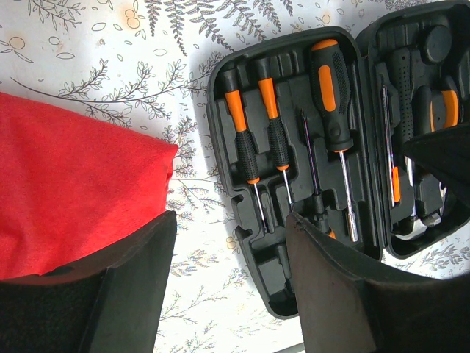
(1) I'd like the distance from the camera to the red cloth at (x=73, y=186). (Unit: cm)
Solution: 19.7 centimetres
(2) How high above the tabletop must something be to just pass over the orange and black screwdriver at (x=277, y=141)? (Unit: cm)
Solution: 2.5 centimetres
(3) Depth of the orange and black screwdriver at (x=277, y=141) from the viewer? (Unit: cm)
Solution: 24.5 centimetres
